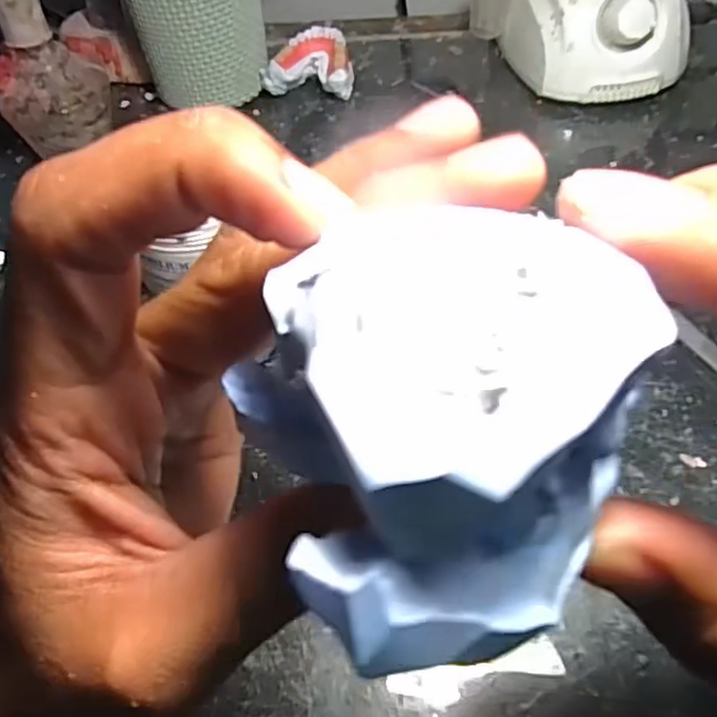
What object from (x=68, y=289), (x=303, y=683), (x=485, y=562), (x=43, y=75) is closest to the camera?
(x=485, y=562)

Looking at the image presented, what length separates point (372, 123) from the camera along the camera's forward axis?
470 mm

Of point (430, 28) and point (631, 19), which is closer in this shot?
point (631, 19)

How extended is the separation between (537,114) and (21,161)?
1.224 ft

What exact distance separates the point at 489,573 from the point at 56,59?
1.539 ft

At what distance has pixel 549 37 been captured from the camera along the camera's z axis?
1.456 feet

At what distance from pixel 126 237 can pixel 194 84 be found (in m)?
0.42

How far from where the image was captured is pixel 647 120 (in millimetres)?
459

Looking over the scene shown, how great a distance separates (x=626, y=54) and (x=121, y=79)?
37.5 centimetres

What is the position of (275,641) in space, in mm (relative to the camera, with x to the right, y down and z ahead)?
(-32, 108, 257)

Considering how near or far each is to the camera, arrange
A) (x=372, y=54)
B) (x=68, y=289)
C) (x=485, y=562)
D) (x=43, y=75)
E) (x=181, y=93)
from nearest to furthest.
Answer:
(x=485, y=562)
(x=68, y=289)
(x=43, y=75)
(x=181, y=93)
(x=372, y=54)

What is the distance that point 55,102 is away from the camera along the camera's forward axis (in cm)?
42.1

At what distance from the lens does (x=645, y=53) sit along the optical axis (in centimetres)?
43.7

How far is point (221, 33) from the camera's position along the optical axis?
440mm

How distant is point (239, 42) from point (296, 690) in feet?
1.32

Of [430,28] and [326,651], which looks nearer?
[326,651]

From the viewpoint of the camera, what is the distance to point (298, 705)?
24.4cm

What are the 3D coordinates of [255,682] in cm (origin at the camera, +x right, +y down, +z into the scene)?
(-3.9, 12.0, 24.9)

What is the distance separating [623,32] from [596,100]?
4.4cm

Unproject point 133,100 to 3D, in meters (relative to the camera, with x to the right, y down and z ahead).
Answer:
(-0.180, -0.206, 0.513)

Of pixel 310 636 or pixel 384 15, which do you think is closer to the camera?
pixel 310 636

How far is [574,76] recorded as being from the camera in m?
0.45

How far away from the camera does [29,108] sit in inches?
16.45
